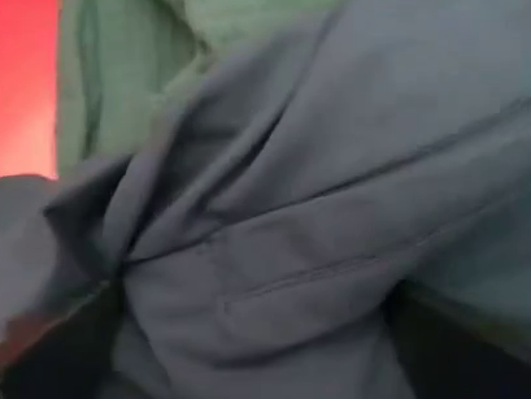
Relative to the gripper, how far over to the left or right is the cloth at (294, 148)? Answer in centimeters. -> right: 0.8
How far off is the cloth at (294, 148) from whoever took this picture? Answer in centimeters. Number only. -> 9.4
